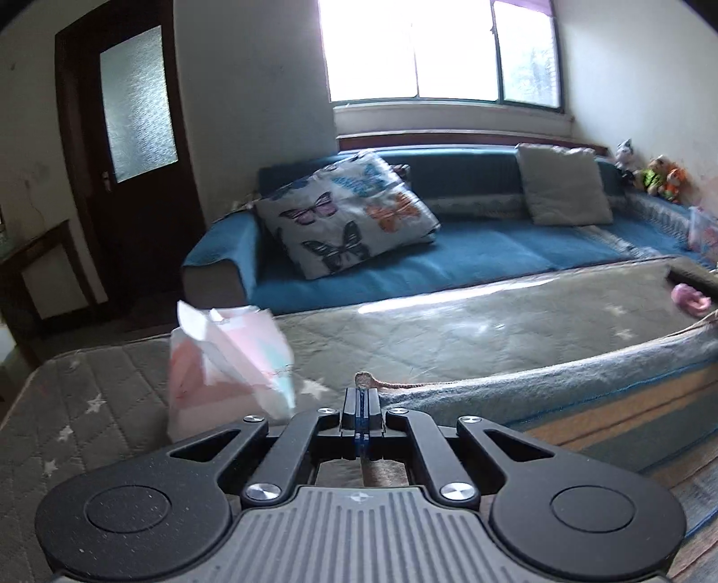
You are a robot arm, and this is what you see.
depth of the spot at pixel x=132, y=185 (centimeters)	156
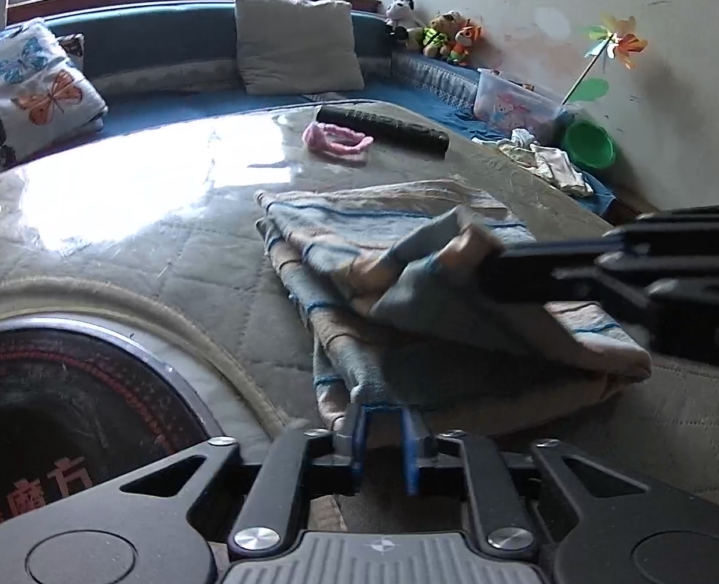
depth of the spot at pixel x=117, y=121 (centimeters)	119
